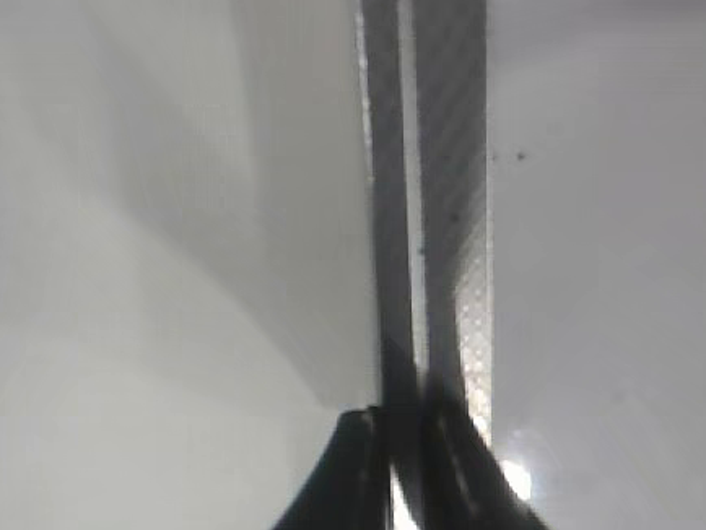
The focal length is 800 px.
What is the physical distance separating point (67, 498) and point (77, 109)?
6.8cm

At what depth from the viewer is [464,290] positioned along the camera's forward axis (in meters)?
0.118

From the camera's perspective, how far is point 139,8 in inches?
4.37

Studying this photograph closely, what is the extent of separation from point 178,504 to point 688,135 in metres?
0.104

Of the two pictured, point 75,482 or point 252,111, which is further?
point 75,482

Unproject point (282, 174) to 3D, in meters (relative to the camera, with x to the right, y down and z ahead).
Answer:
(-0.010, -0.013, 0.117)

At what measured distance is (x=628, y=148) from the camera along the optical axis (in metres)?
0.118

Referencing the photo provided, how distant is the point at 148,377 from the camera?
0.436 feet

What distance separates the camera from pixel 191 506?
14.3 cm

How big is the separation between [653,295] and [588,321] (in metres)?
0.011

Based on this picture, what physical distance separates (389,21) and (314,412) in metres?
0.065

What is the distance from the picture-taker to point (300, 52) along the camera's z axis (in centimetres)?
11.0

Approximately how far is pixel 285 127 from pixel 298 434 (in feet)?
0.176

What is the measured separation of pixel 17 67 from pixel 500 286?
7.7cm

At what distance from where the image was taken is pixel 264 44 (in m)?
0.110

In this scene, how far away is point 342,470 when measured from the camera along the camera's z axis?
9.7 cm

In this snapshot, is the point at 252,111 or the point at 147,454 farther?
the point at 147,454

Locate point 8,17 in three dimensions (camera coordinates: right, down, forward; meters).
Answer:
(-0.046, -0.034, 0.111)

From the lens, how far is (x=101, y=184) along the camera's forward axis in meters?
0.120

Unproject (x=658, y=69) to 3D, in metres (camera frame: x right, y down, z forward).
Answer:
(0.044, -0.028, 0.113)
